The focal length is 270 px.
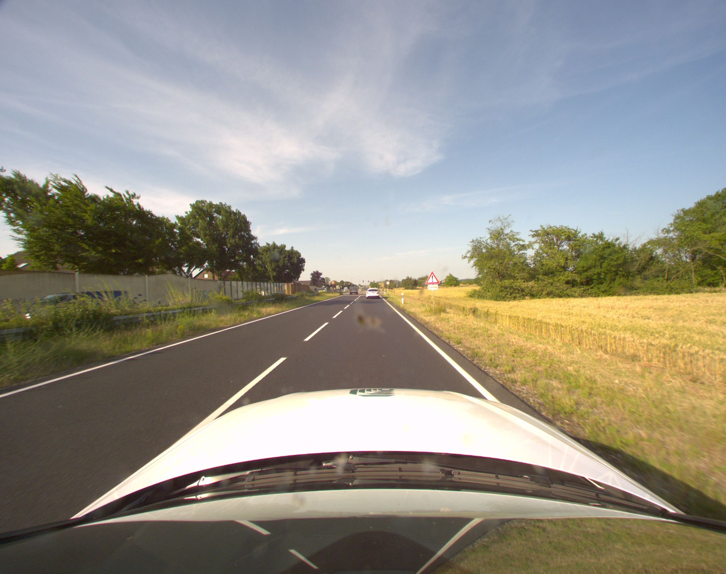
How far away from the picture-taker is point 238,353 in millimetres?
6381

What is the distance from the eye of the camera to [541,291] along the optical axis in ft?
81.8

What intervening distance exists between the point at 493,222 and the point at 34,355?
104ft

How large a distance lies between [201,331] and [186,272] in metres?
33.8

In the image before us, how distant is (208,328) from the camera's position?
10960 millimetres

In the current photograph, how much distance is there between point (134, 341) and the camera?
7.87 m

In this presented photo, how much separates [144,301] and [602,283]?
3508cm

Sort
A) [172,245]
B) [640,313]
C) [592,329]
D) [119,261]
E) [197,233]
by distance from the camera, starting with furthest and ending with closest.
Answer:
[197,233], [172,245], [119,261], [640,313], [592,329]

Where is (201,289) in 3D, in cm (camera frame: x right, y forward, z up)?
(-2086, 3400, -49)

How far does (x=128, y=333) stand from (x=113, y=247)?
23.9 m

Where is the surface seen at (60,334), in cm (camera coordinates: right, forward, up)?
(-831, 732, -130)

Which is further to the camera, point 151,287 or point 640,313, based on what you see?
point 151,287

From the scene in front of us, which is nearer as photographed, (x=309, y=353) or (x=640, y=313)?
(x=309, y=353)

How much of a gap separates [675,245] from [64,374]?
45.5m

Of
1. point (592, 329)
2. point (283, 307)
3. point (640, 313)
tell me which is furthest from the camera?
point (283, 307)

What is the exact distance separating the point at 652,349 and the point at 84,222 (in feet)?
128

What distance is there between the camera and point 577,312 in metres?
13.3

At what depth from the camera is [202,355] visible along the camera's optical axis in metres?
6.33

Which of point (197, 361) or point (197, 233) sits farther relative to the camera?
point (197, 233)

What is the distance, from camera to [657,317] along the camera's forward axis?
10999 mm

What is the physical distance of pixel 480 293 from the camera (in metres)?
29.4

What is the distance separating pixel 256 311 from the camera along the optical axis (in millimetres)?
16227

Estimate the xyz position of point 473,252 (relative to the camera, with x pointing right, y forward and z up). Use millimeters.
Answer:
(11626, 29929, 3522)
